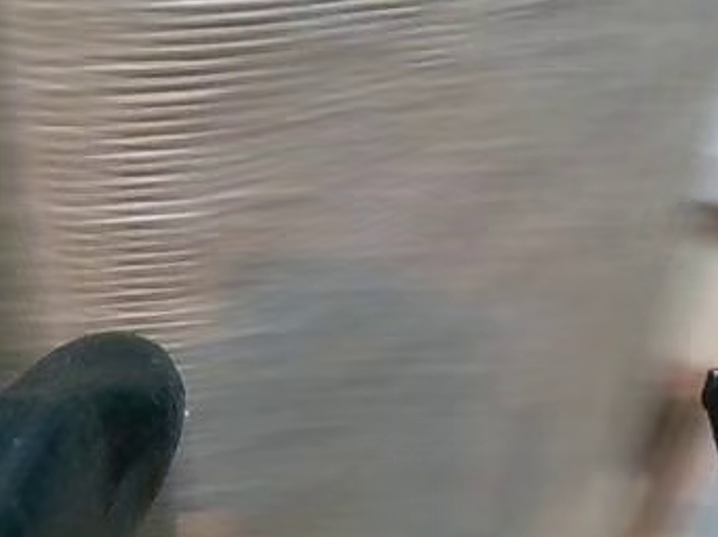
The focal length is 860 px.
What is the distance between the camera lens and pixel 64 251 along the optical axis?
100 millimetres

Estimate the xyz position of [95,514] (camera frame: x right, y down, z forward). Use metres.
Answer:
(-0.025, 0.023, 0.080)

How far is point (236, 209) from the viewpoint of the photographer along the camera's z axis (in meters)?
0.105

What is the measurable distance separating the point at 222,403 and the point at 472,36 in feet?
0.219

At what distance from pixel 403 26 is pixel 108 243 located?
4.9cm

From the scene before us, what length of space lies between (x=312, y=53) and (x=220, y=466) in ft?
0.186

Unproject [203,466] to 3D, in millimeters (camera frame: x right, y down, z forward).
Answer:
(-21, 27, 115)

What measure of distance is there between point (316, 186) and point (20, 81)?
39 millimetres

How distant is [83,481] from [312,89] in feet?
0.183

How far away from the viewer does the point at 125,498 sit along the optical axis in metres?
0.087

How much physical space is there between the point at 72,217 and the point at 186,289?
0.016 metres

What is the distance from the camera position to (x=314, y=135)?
0.111 meters

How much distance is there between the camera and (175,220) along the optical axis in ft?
0.331

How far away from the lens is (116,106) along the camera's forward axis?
0.306 ft

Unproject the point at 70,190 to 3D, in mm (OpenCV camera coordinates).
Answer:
(-32, -9, 96)

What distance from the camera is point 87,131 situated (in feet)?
0.307

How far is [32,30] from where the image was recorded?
9.0 centimetres

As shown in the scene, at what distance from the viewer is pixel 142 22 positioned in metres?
0.091
